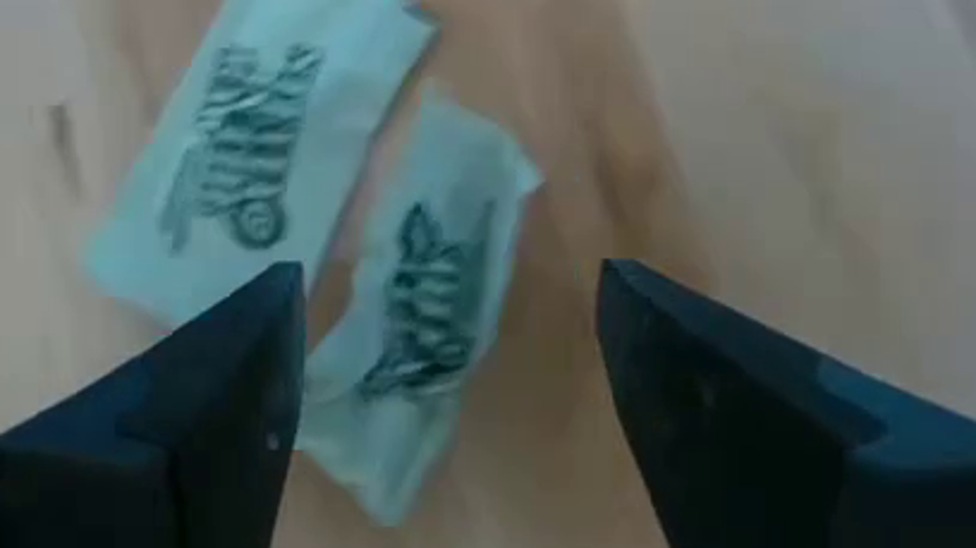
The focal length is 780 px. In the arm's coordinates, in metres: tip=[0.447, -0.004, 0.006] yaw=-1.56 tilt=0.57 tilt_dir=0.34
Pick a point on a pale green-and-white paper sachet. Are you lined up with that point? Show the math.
Pale green-and-white paper sachet: pixel (427, 293)
Spot straight below the gripper: (464, 297)
Gap right in the picture ≈ -0.006 m
Gap up in the picture ≈ 0.001 m
Picture right, in the arm's axes = (cos(yaw), sin(yaw)) = (cos(-1.56), sin(-1.56)) = (0.011, -1.000)
Picture up, in the arm's axes = (-sin(yaw), cos(yaw)) = (1.000, 0.011)
Move = gap right × picture right + gap up × picture up = -0.006 × (0.011, -1.000) + 0.001 × (1.000, 0.011) = (0.001, 0.006) m
Goal = tip + move = (0.447, -0.004) + (0.001, 0.006) = (0.448, 0.002) m
Distance to move = √(0.001² + 0.006²) = 0.006 m
Lined up (within 0.02 m)? 0.006 < 0.02, so yes
